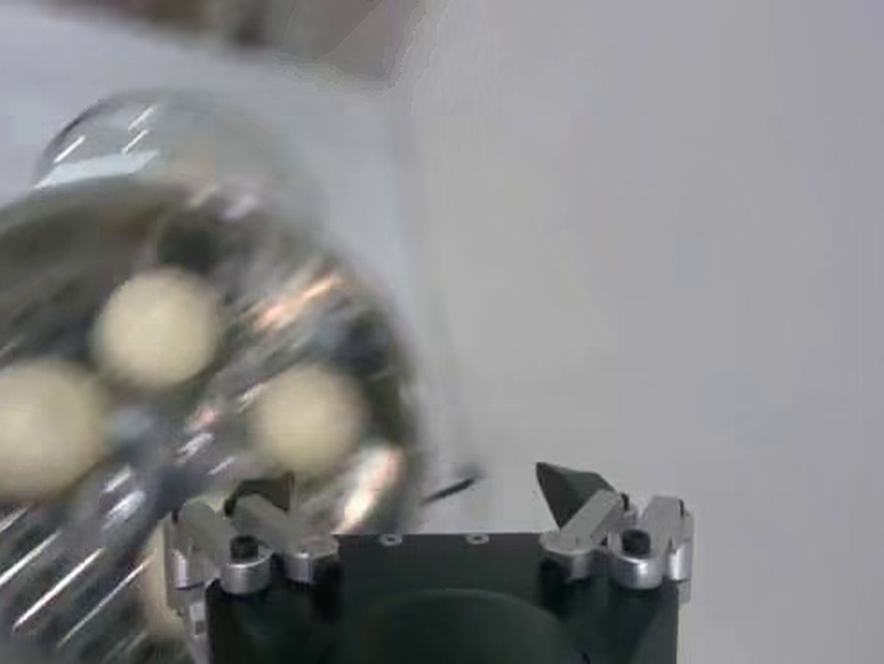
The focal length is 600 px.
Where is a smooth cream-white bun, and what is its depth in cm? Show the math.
Position in the image: (157, 325)
Endpoints: (138, 387), (177, 269)
Size in the image = √((177 − 138)² + (387 − 269)²) = 124 px
Real size ≈ 8.4 cm
Distance = focal length × real size ÷ size in the image = 600 × 8.4 ÷ 124 = 40.6 cm
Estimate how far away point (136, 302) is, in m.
0.380
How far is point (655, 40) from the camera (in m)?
0.452
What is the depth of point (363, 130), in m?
0.810
